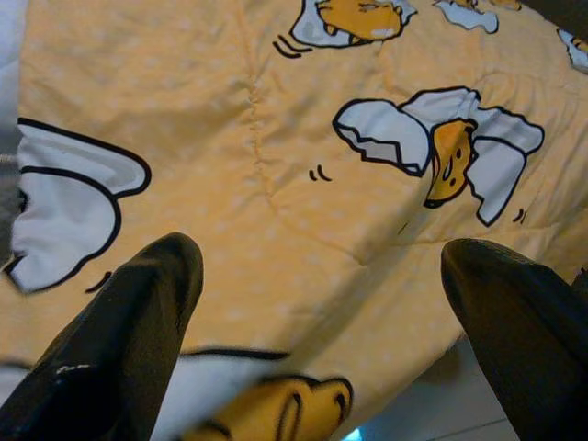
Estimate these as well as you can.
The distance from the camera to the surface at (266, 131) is 14.9 inches.
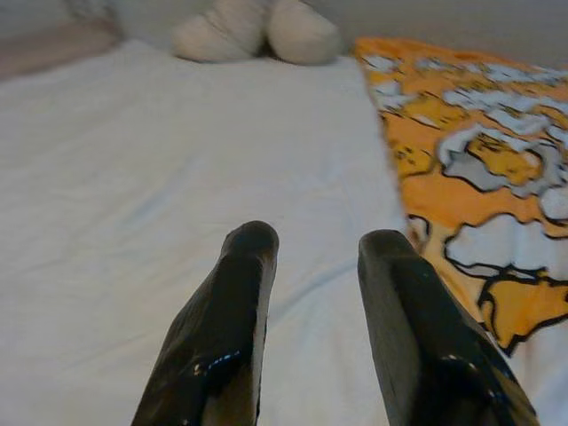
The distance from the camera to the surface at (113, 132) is 21.7 inches.
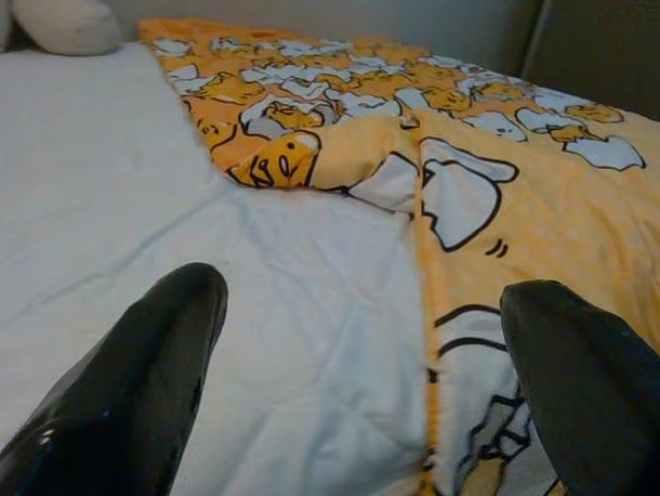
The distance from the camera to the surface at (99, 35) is 38.2 inches.
